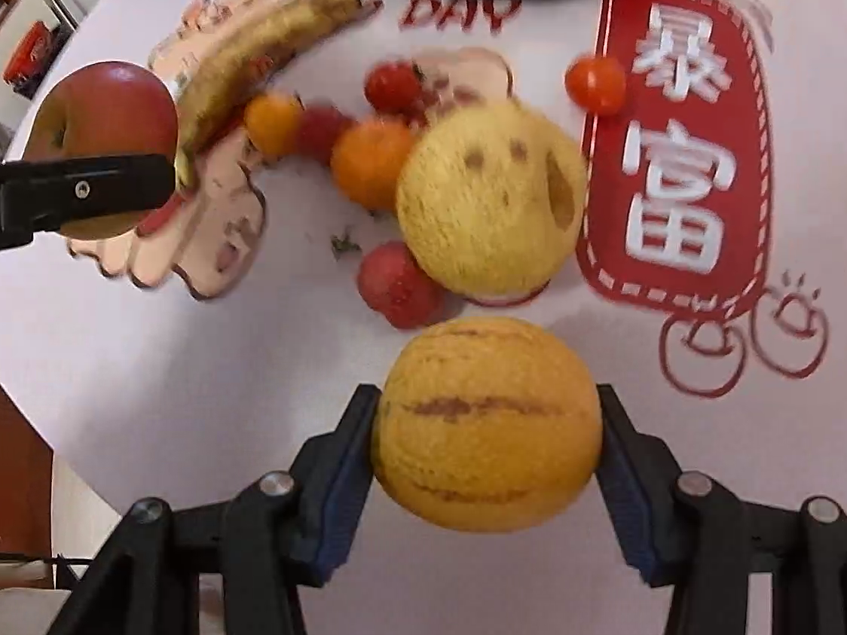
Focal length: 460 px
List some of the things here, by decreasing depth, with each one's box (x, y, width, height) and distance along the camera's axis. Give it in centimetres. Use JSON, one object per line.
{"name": "red tomato", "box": [364, 62, 59, 52], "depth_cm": 20.3}
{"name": "orange fruit", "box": [243, 92, 60, 68], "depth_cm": 20.1}
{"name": "red strawberry", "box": [295, 101, 61, 65], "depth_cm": 19.2}
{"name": "red tomato", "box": [565, 56, 61, 60], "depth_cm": 18.7}
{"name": "orange fruit", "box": [331, 118, 86, 94], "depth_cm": 17.7}
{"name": "red strawberry", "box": [357, 241, 88, 89], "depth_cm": 16.1}
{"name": "yellow round melon", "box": [396, 100, 191, 198], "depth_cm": 12.7}
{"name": "yellow round melon", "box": [372, 317, 230, 215], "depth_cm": 8.5}

